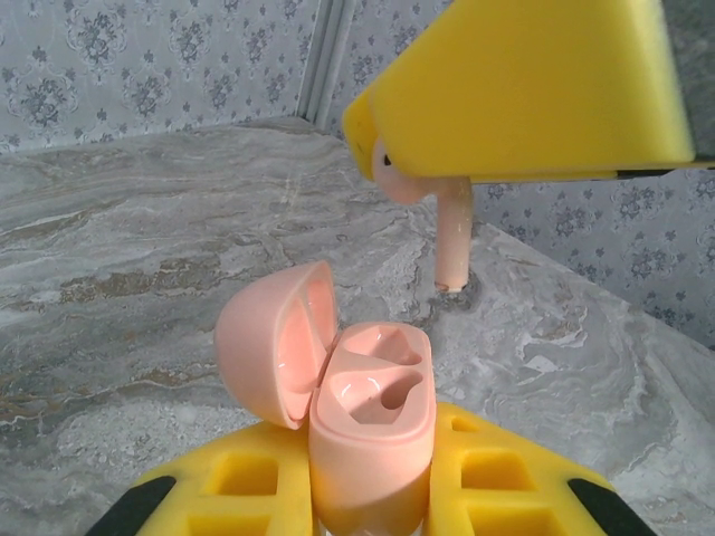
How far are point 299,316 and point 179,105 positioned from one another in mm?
588

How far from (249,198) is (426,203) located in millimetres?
254

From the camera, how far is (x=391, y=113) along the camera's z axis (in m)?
0.062

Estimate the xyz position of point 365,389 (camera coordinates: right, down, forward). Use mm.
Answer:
(2, 20, 73)

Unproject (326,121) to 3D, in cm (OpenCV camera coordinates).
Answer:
(-5.2, -26.8, 79.8)

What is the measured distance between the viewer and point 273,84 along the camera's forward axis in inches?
27.45

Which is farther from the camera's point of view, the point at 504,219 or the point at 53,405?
the point at 504,219

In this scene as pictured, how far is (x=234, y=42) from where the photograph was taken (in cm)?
59.3

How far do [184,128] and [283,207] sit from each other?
0.227 meters

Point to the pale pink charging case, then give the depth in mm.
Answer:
(370, 415), 72 mm

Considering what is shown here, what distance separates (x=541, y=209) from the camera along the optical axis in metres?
0.624

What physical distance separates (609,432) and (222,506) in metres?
0.396

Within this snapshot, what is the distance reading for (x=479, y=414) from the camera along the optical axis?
0.334 m

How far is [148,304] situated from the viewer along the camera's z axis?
1.057ft

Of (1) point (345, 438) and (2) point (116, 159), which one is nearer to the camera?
(1) point (345, 438)

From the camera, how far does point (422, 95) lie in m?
0.057

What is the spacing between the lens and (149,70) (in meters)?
0.512

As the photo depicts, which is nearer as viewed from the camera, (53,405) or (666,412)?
(53,405)
